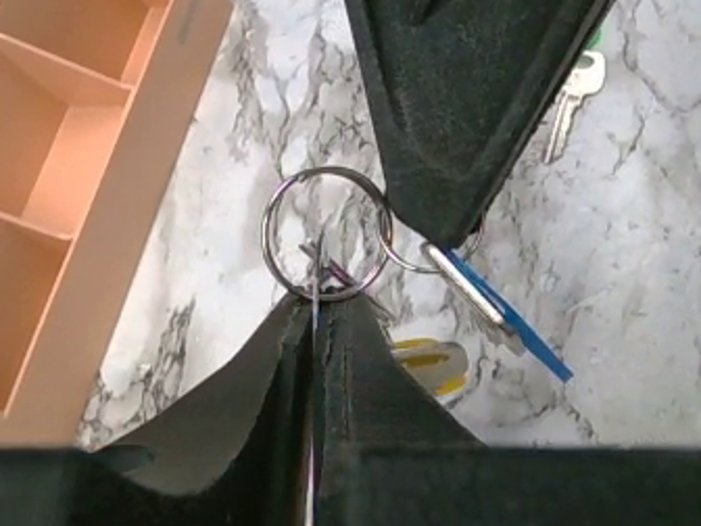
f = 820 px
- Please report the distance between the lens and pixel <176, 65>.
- 41.0 centimetres or so.
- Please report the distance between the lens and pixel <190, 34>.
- 41.7 centimetres or so.
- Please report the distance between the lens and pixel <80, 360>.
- 37.6 centimetres or so.
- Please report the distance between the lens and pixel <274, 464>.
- 7.9 centimetres or so.
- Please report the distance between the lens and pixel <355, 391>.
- 9.5 centimetres or so.
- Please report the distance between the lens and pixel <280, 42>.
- 42.0 centimetres or so.
